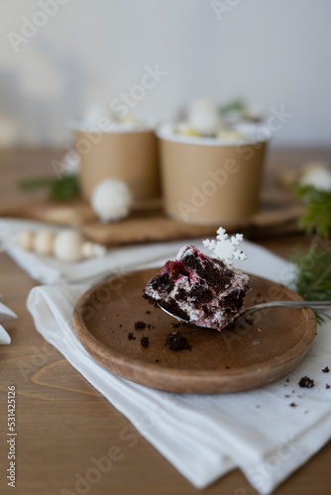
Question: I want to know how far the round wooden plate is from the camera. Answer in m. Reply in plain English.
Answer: The round wooden plate sits 0.503 m from the camera.

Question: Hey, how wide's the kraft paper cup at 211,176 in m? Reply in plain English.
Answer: Measured across, the kraft paper cup at 211,176 comes to 0.093 m.

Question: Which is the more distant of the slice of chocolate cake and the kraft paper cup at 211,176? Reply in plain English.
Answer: Of the slice of chocolate cake and the kraft paper cup at 211,176, the one farther from the camera is the kraft paper cup.

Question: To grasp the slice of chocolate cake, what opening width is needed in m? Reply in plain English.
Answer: The slice of chocolate cake has a width of 0.065 m.

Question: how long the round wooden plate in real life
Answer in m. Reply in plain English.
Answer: From one end to the other, the round wooden plate is roughly 0.156 m.

